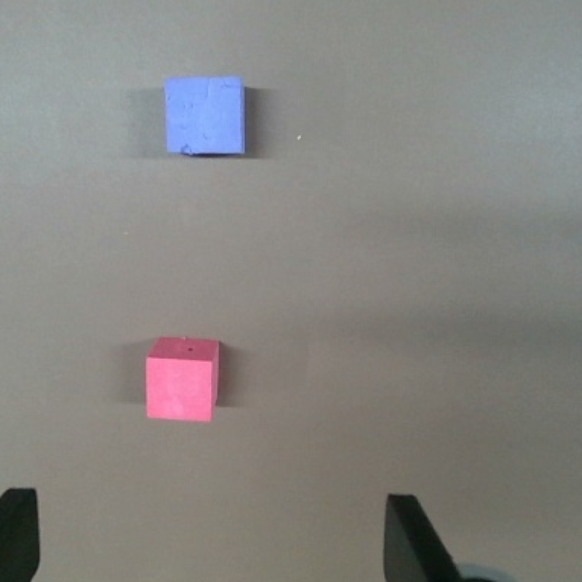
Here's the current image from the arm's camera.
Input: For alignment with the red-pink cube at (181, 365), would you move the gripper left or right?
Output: left
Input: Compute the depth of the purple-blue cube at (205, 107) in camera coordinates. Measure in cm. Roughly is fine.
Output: about 47 centimetres
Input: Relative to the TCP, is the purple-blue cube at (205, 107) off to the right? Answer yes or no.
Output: no
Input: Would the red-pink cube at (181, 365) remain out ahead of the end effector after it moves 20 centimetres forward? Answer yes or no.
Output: yes
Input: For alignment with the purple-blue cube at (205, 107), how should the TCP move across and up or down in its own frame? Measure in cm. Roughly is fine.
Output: 3 centimetres to the left and 19 centimetres up
